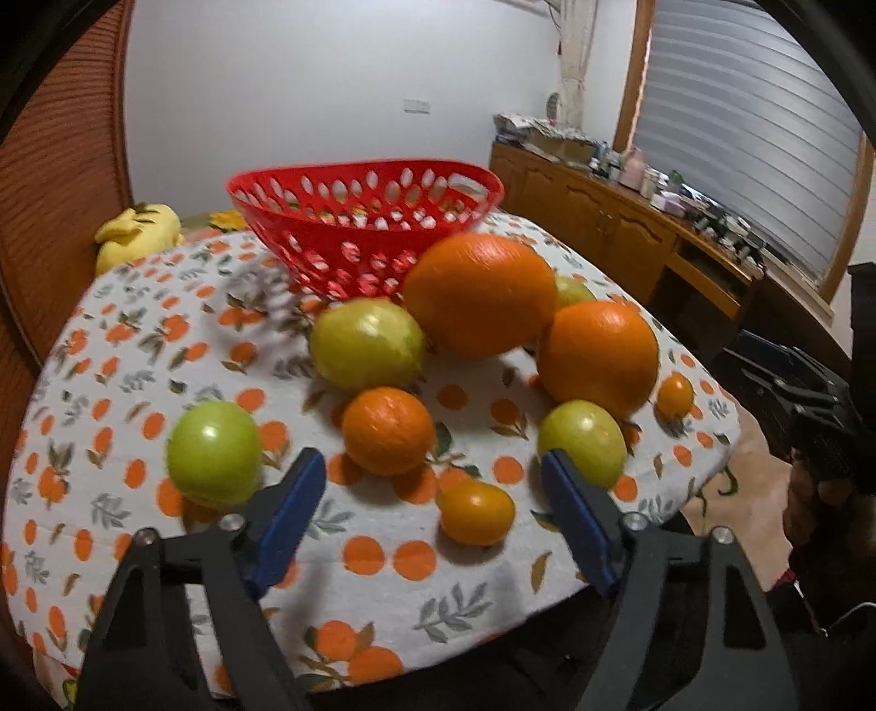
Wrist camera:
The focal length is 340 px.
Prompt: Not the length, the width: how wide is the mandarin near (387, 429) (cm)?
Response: About 4.6 cm

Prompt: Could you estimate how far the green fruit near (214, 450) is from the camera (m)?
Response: About 0.120 m

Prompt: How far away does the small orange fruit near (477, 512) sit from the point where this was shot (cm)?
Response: About 13.7 cm

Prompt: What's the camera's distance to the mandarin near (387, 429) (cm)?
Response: About 15.2 cm

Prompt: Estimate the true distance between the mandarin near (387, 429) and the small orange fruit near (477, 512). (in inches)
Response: About 2.2 in

